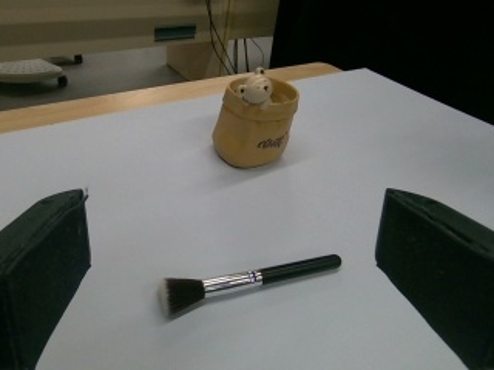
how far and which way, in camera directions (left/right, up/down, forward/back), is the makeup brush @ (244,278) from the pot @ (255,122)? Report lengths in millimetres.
left 22, down 131, back 85
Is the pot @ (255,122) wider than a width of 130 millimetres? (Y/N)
N.
